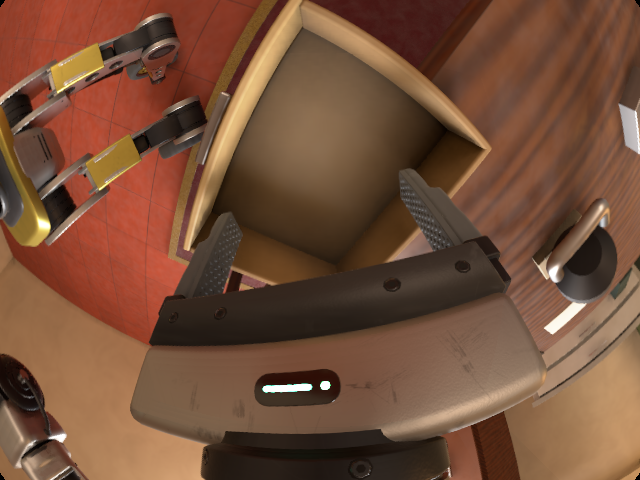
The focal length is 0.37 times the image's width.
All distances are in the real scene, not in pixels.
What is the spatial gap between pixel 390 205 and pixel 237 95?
147mm

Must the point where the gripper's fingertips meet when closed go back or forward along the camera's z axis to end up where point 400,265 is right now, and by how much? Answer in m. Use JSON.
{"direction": "back", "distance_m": 0.087}

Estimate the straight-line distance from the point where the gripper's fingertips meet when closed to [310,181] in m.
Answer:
0.04

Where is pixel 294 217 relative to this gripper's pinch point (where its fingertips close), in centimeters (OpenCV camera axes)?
(-1.9, 0.4, 5.6)

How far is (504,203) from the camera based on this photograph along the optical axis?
21.0 cm

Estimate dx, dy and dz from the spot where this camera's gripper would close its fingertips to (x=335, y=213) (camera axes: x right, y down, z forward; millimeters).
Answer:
(17, 1, 55)

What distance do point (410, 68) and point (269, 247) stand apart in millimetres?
175

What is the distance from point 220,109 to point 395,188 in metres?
0.15

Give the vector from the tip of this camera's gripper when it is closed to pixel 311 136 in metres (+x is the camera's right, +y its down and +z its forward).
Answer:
(-0.003, -0.052, 0.013)

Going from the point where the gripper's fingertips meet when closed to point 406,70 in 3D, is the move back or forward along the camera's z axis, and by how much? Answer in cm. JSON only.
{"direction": "back", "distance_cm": 5.7}

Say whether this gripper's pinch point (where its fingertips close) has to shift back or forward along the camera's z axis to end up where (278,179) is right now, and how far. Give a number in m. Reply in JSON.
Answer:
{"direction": "forward", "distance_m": 0.033}

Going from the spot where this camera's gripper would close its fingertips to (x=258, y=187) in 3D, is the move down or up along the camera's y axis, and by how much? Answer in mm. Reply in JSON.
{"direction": "up", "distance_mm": 19}

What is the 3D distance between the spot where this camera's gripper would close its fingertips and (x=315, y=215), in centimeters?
5.6

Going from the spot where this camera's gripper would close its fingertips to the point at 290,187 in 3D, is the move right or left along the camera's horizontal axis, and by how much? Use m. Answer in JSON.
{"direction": "left", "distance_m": 0.021}

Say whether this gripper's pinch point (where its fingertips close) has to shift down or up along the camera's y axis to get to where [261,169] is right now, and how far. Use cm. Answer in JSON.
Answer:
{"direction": "up", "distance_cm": 3.2}

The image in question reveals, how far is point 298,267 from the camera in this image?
21.2 centimetres

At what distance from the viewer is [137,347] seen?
78.88 inches

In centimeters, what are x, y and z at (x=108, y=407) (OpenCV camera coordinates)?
(-218.2, 172.8, 131.0)

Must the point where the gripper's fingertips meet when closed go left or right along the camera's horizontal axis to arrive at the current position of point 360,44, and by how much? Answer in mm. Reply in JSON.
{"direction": "right", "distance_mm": 24}

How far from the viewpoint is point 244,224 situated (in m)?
0.21
